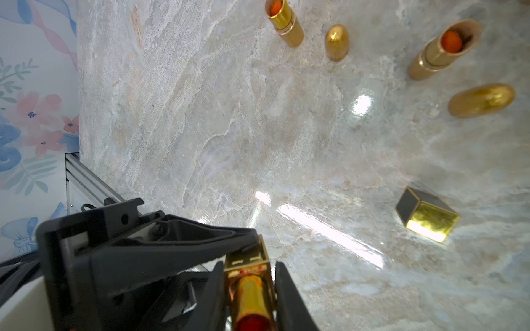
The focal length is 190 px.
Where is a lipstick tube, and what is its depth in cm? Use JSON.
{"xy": [286, 23], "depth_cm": 15.1}
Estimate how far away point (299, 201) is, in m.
0.214
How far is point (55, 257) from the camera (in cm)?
8.9
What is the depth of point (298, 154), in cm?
20.7
